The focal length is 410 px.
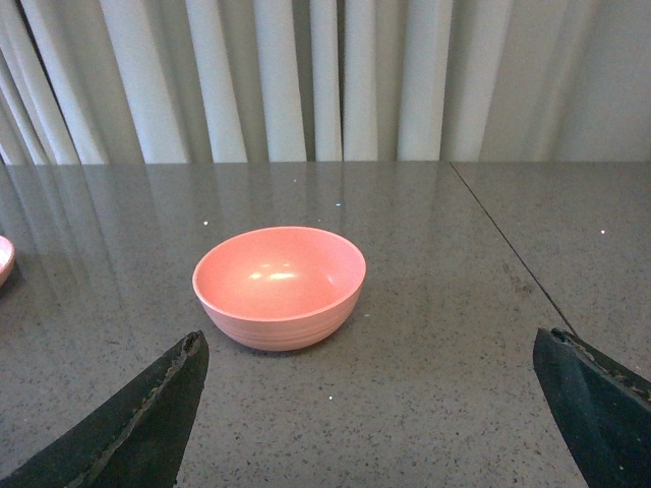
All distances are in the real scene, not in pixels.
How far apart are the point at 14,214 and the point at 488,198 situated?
645 millimetres

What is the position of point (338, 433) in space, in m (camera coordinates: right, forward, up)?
(0.007, 0.244, -0.112)

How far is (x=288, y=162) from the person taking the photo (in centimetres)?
68.6

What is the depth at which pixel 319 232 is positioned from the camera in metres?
0.374

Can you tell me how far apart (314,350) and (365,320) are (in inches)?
2.12

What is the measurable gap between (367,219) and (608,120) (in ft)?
1.688

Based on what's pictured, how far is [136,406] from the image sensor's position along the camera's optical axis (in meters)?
0.072

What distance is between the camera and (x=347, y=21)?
0.604m

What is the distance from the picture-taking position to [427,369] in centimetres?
28.9

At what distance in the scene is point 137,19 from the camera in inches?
23.12

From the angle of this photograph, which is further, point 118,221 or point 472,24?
point 472,24

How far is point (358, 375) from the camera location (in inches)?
11.20

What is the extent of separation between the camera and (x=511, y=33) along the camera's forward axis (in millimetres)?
625

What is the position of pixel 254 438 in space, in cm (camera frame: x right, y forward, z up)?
(-4.3, 24.2, -11.4)

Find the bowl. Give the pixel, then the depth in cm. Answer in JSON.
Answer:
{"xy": [280, 280], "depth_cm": 38.6}

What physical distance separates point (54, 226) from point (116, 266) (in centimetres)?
15.6

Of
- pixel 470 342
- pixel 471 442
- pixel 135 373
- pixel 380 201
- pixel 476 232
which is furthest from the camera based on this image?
pixel 380 201

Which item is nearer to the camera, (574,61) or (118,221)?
(118,221)
